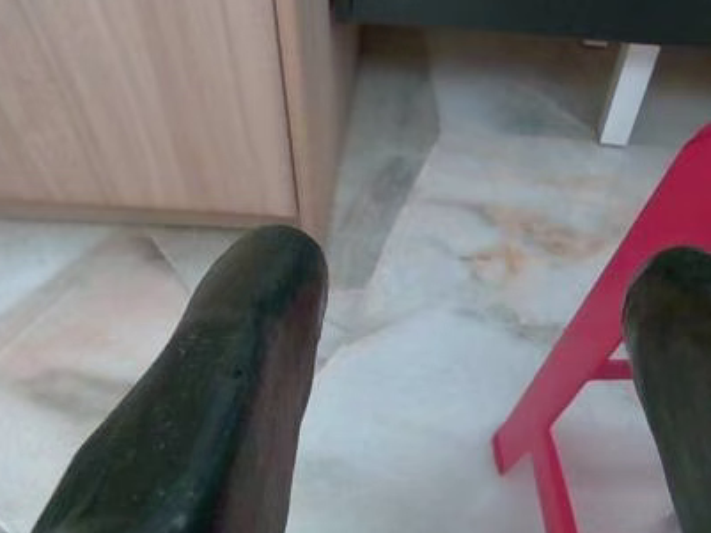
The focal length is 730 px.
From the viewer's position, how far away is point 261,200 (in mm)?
732

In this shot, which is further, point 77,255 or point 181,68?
point 77,255

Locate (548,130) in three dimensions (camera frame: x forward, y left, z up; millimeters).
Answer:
(970, -266, 188)

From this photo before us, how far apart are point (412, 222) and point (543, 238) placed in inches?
6.22

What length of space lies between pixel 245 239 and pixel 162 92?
0.574 meters

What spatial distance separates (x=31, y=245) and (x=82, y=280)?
3.41 inches

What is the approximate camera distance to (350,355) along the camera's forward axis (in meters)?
0.745

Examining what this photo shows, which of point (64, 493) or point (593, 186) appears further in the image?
point (593, 186)

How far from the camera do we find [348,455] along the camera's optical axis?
26.58 inches

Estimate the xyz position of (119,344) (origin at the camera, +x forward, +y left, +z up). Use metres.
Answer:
(0.758, 0.238, -0.080)

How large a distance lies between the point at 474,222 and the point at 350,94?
0.809 ft

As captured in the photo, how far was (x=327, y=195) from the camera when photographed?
0.823 m

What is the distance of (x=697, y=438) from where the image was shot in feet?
0.260

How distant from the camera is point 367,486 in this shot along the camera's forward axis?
0.655m

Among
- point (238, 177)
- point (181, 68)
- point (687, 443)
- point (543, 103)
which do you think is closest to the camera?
point (687, 443)

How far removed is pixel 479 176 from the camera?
91.2 centimetres

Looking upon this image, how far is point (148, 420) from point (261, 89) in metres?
0.582

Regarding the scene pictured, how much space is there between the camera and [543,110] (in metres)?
0.998

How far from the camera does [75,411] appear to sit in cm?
71.2

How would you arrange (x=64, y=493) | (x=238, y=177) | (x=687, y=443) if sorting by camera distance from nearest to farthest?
(x=64, y=493), (x=687, y=443), (x=238, y=177)

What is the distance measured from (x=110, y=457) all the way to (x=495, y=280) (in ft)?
2.501

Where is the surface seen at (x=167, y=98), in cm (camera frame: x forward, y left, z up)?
(63.9, 16.2, 14.6)

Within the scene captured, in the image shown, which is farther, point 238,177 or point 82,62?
point 238,177
